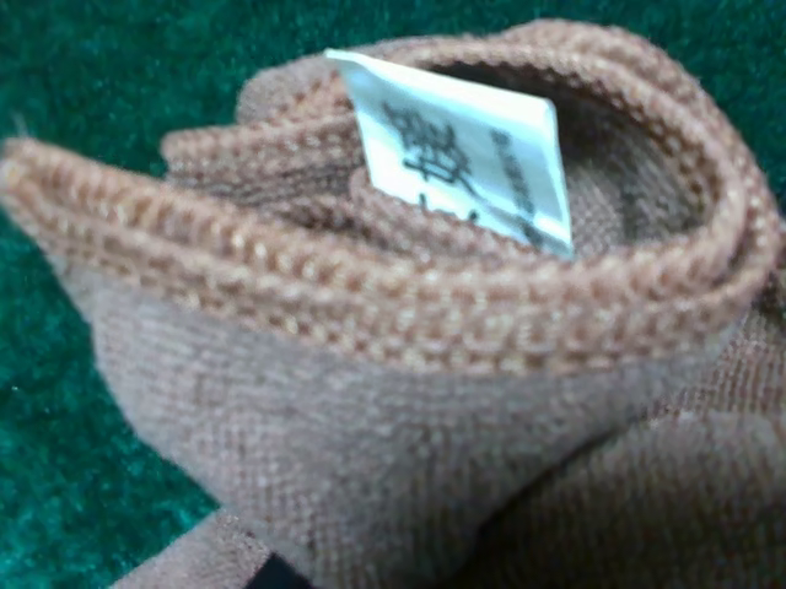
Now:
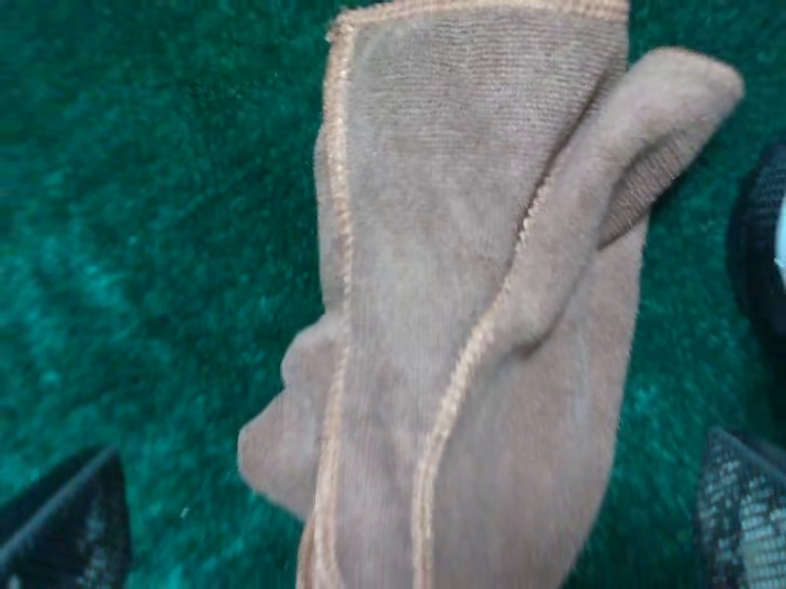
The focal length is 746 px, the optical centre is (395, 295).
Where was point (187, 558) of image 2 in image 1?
out of view
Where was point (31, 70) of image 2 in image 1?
out of view
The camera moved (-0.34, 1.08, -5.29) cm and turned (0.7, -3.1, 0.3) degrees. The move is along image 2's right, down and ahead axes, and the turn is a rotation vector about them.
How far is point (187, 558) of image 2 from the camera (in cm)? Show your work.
Same point in image 1: out of view, so can't triangulate
Estimated depth ≈ 22.7 cm
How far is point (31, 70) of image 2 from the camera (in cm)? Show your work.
Same point in image 1: out of view, so can't triangulate
Estimated depth ≈ 21.4 cm
